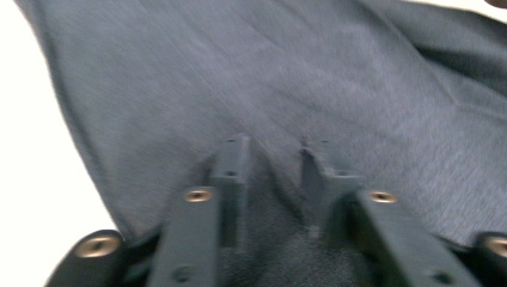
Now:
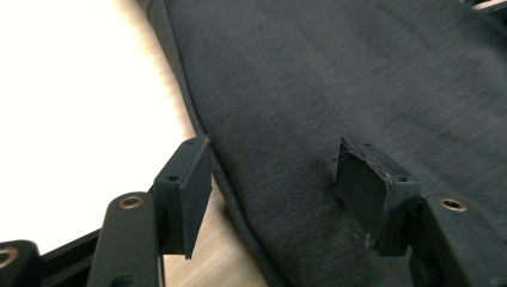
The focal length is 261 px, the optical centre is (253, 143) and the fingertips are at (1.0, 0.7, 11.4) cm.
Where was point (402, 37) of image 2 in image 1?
[286, 19]
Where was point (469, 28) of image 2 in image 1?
[343, 6]
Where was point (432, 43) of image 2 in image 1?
[312, 23]
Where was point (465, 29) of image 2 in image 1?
[341, 7]
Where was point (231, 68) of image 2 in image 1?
[104, 63]
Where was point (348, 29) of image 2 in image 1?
[234, 15]
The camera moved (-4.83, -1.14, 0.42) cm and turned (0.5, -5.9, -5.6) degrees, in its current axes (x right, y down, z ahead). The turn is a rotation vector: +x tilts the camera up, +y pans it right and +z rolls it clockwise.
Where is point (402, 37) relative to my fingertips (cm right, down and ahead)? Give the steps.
Same point in image 1: (286, 19)
Lens distortion: small
Without the rotation = (286, 19) rotated by (-0.5, 5.9, 5.6) degrees = (326, 24)
Parallax in x = 326 - 402 = -76 px
Pixels from centre = 326 - 253 = 73 px
Depth = (focal length * move right - pixels from centre * move ahead) / parallax = (261 * (-4.83) - 73 * 0.42) / (-76) = (-1260.63 - 30.66) / (-76) = -1291.29 / (-76) = 17.0 cm
Right of the camera = (x - centre x) * depth / focal length = (402 - 253) * 17.0 / 261 = 9.7 cm
Down from the camera = (y - centre y) * depth / focal length = (37 - 143) * 17.0 / 261 = -6.9 cm
Offset = (right, down, depth) - fingertips = (9.7, -6.9, 17.0) - (1.0, 0.7, 11.4) = (8.7, -7.6, 5.6) cm
Between the fingers? no
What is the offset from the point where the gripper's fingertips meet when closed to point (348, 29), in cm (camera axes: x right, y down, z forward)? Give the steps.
Same point in image 1: (234, 15)
Lens distortion: small
Without the rotation = (234, 15) rotated by (-0.5, 5.9, 5.6) degrees = (273, 18)
Parallax in x = 273 - 348 = -75 px
Pixels from centre = 273 - 253 = 20 px
Depth = (focal length * move right - pixels from centre * move ahead) / parallax = (261 * (-4.83) - 20 * 0.42) / (-75) = (-1260.63 - 8.4) / (-75) = -1269.03 / (-75) = 16.9 cm
Right of the camera = (x - centre x) * depth / focal length = (348 - 253) * 16.9 / 261 = 6.2 cm
Down from the camera = (y - centre y) * depth / focal length = (29 - 143) * 16.9 / 261 = -7.4 cm
Offset = (right, down, depth) - fingertips = (6.2, -7.4, 16.9) - (1.0, 0.7, 11.4) = (5.2, -8.1, 5.5) cm
Between the fingers? no
